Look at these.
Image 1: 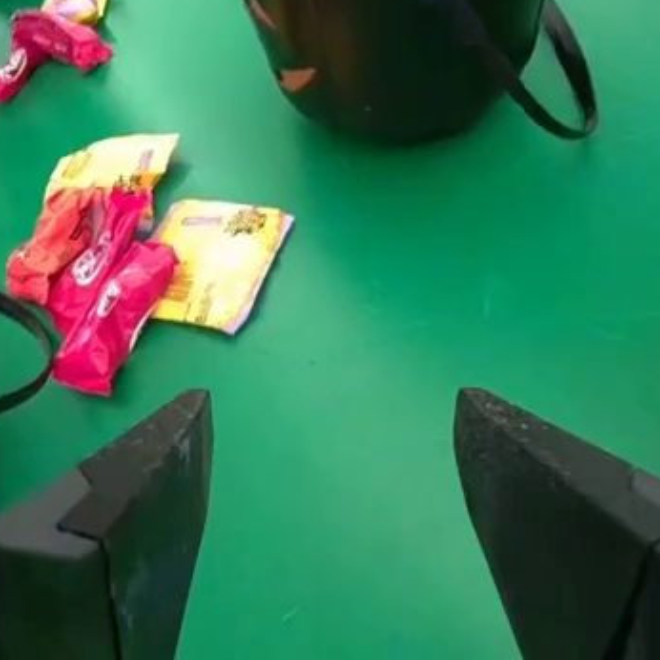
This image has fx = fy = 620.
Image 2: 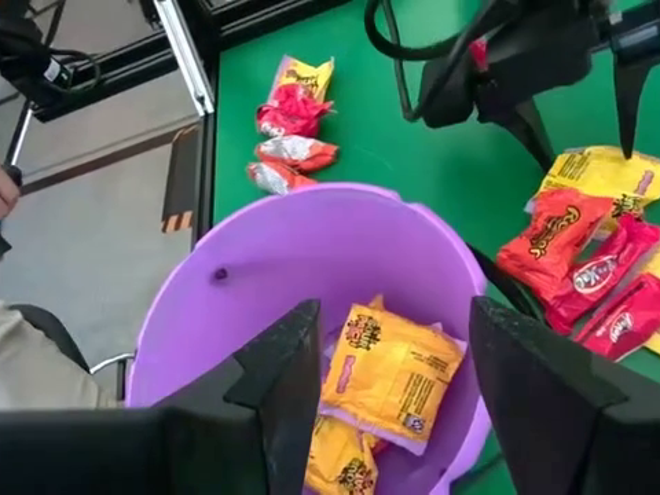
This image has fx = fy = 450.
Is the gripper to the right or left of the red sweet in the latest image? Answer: left
